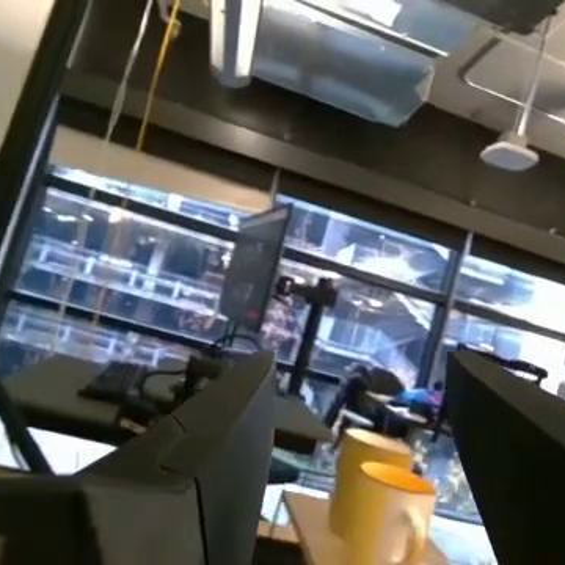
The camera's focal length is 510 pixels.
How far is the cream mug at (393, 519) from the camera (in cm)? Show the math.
Real size ≈ 8.0 cm
Opposite edges: (353, 511), (428, 526)
Size in the image = √((428 - 353)² + (526 - 511)²) = 76 px
Depth = focal length × real size / size in the image = 510 × 8.0 / 76 = 53.7 cm
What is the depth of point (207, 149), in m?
3.81
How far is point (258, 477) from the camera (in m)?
0.09
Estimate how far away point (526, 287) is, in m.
4.37
